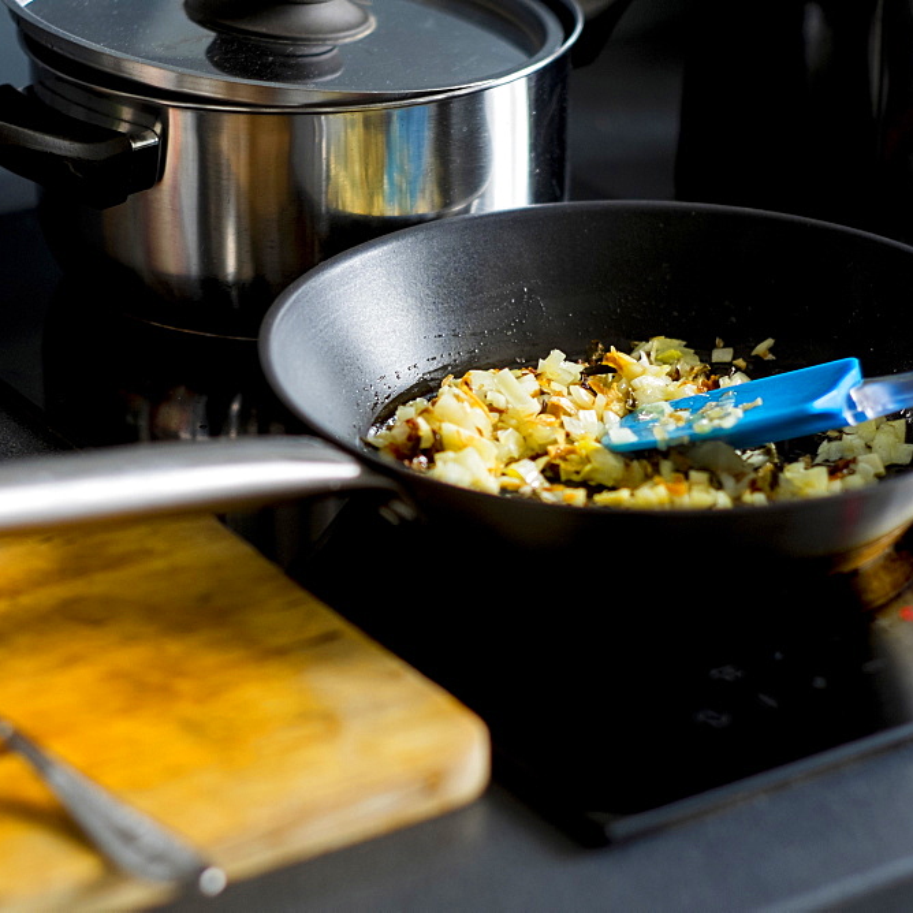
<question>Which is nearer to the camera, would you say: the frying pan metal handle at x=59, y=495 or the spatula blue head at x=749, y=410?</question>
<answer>The frying pan metal handle</answer>
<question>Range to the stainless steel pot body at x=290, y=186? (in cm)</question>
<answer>86.4 cm</answer>
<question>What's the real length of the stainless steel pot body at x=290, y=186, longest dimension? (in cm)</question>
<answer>19.8 cm</answer>
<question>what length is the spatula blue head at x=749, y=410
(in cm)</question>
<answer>8.8 cm</answer>
